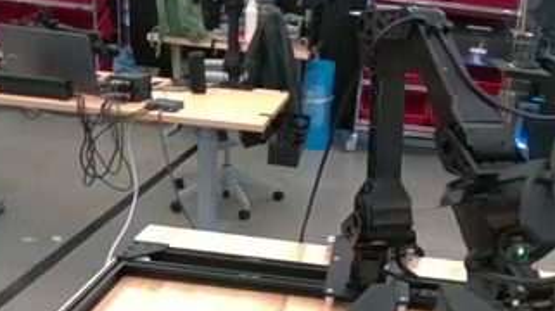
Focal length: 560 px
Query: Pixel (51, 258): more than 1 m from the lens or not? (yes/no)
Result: Yes
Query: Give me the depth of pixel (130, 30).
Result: 5.26 m
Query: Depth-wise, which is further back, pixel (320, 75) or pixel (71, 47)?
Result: Pixel (320, 75)
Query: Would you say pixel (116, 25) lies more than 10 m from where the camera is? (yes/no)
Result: No
